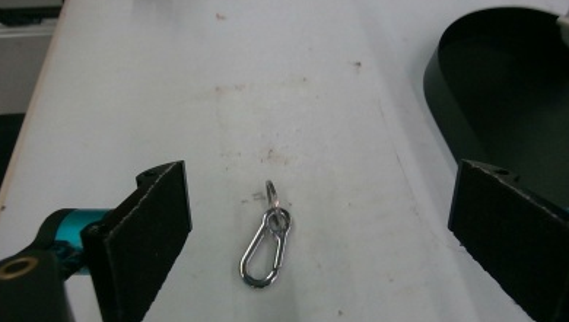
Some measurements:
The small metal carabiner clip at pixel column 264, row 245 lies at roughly 7.4 inches from the camera.
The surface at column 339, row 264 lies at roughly 7.2 inches from the camera.
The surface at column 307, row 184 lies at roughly 8.3 inches from the camera.
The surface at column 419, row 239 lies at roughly 7.6 inches from the camera.
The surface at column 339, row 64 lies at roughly 10.5 inches from the camera.
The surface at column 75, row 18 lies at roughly 11.6 inches from the camera.
